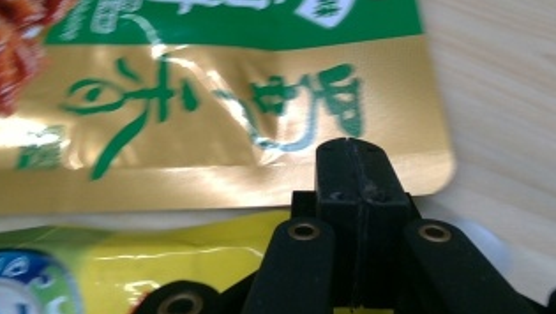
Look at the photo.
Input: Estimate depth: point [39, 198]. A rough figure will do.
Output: 12 centimetres
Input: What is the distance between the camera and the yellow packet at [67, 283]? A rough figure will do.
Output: 11 centimetres
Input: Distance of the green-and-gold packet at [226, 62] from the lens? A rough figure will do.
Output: 13 centimetres
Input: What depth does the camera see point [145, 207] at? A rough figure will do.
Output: 12 centimetres
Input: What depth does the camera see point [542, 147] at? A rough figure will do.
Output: 12 centimetres
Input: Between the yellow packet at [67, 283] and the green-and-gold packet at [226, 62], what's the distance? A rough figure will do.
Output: 8 centimetres
